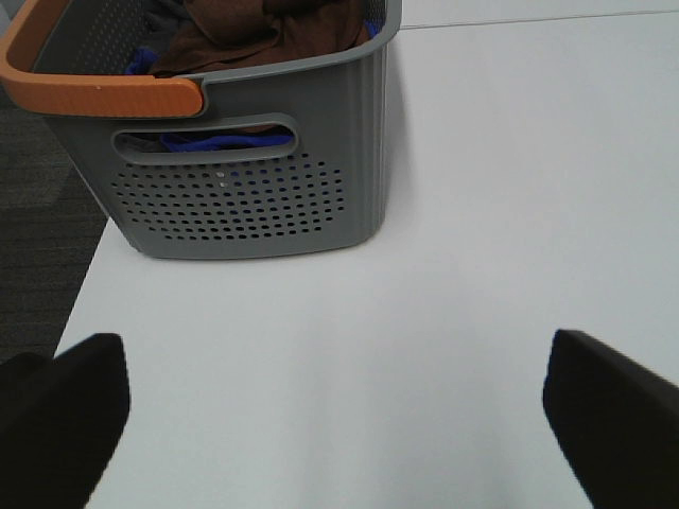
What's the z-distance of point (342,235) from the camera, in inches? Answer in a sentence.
The depth is 17.2 in.

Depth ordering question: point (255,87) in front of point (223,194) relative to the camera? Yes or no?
Yes

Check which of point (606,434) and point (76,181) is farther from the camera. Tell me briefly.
Point (76,181).

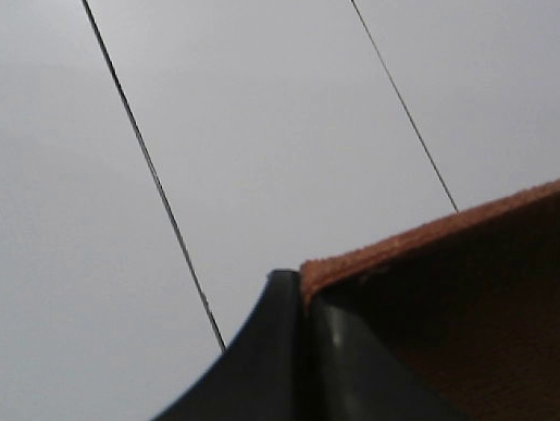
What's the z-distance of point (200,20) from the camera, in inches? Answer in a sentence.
The depth is 27.7 in.

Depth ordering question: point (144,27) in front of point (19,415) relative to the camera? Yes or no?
No

